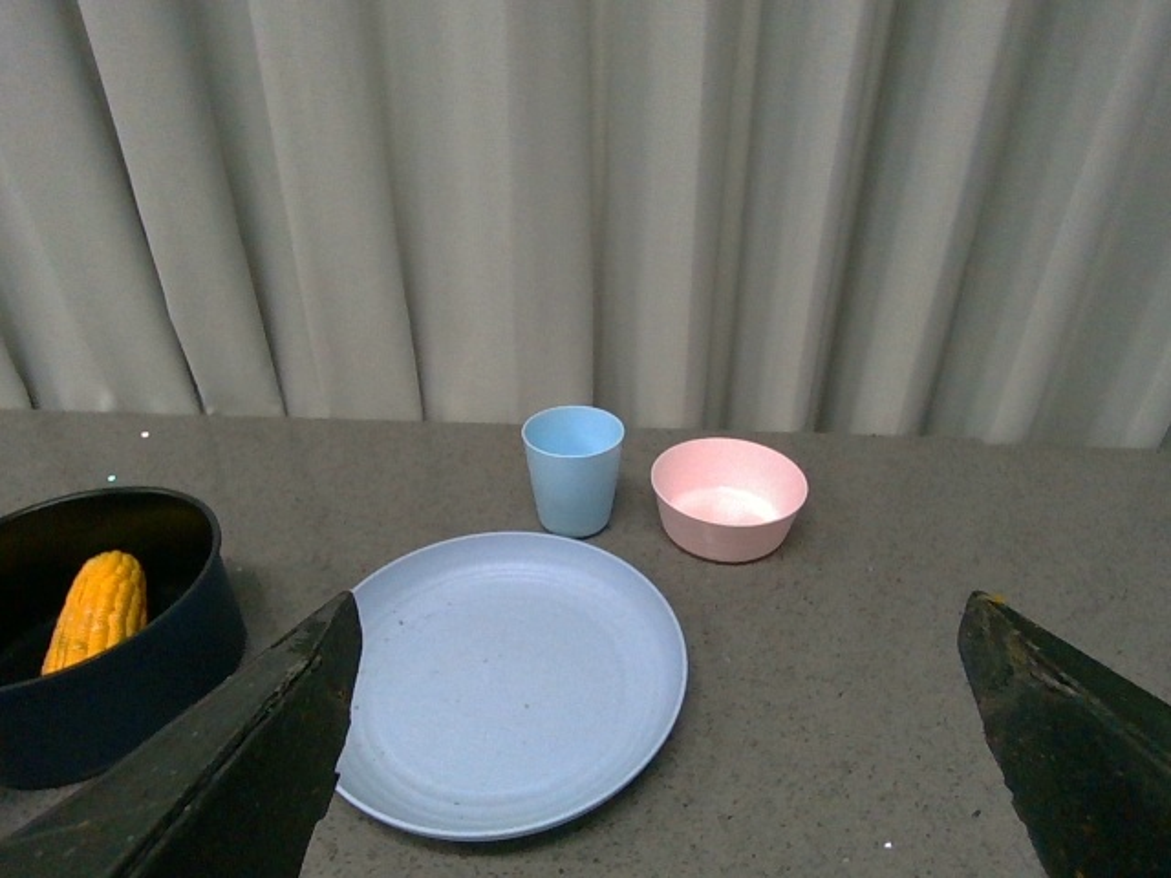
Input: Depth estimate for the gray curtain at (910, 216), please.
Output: about 62.9 centimeters
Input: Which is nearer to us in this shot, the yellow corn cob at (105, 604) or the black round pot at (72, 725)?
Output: the black round pot
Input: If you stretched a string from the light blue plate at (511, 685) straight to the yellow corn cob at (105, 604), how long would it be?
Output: about 25.0 centimeters
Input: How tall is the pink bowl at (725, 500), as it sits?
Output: about 4.1 centimeters
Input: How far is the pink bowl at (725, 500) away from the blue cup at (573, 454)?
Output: about 13.3 centimeters
